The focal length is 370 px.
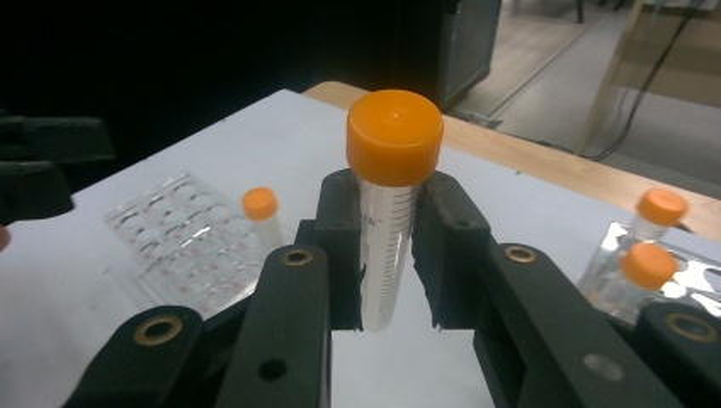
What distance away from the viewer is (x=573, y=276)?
12.49 inches

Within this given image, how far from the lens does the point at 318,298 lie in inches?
2.38

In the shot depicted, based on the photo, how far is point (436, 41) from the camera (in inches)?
57.15

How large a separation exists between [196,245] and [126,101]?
0.675 m

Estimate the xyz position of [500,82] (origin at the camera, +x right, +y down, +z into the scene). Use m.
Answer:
(0.819, -0.707, 2.144)

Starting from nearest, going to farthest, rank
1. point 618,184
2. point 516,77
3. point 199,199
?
point 199,199
point 618,184
point 516,77

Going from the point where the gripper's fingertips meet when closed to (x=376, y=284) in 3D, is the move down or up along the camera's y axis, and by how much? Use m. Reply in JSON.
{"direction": "down", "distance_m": 0.017}

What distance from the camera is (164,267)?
26.2 centimetres

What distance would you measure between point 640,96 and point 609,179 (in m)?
1.082

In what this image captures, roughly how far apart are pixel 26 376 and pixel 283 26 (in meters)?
1.157

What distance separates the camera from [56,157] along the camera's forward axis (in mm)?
208

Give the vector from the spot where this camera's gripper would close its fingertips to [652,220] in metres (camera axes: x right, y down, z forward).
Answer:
(0.152, 0.002, 0.090)

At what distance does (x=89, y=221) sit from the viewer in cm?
40.0

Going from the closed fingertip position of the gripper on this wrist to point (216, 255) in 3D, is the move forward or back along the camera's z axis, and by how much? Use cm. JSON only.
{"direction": "forward", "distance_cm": 15.3}

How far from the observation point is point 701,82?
1.146 meters

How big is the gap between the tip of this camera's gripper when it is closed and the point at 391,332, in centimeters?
20.0

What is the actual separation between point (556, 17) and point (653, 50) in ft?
7.045

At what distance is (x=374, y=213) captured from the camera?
84 mm

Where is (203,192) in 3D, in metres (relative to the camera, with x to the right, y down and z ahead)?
(-0.135, -0.009, 0.317)

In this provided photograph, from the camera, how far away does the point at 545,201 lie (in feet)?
1.274

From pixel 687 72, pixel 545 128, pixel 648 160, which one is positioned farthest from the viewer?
pixel 545 128

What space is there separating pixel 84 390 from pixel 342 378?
9.51 inches

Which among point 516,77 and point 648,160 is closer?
point 648,160

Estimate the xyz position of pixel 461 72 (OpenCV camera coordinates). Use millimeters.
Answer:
(480, -622, 1744)

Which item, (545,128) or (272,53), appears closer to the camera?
(272,53)

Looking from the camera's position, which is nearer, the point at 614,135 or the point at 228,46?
the point at 228,46

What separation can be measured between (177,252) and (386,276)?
218 mm
